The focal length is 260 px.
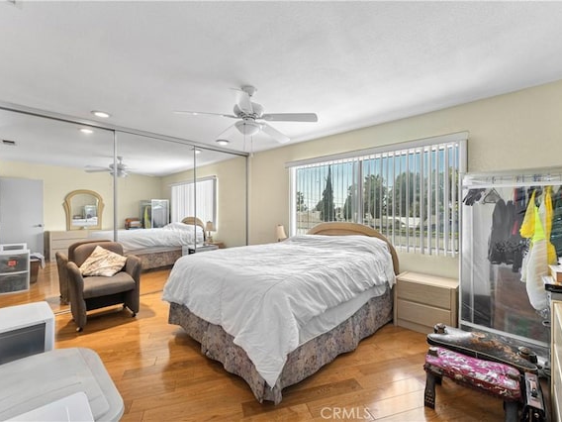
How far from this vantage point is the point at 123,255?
3.69 m

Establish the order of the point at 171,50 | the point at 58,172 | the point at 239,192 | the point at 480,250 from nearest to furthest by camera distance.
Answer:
the point at 171,50
the point at 480,250
the point at 58,172
the point at 239,192

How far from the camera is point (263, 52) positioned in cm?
201

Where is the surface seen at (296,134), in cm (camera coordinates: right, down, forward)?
(25, -125, 427)

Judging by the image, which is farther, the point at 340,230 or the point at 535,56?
the point at 340,230

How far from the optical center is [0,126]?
321cm

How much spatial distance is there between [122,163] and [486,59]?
14.3ft

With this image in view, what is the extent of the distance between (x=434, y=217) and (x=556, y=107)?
1439 mm

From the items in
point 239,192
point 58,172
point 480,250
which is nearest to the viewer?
point 480,250

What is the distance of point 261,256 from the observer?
2835 millimetres

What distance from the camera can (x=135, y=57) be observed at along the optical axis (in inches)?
82.2

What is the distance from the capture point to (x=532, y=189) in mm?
2261

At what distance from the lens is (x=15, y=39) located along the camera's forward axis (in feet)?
6.07

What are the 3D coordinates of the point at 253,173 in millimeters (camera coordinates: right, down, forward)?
(-566, -774, 5483)

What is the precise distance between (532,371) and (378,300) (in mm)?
1301

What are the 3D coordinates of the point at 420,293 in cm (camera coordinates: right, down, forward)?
(151, 90, 284)

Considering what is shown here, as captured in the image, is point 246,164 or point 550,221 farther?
point 246,164

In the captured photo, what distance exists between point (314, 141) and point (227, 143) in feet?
4.93

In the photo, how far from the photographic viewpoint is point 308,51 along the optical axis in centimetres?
200

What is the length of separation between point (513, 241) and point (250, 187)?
4254 mm

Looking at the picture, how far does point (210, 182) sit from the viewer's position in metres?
5.18

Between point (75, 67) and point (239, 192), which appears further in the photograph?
point (239, 192)

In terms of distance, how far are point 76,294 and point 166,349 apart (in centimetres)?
121
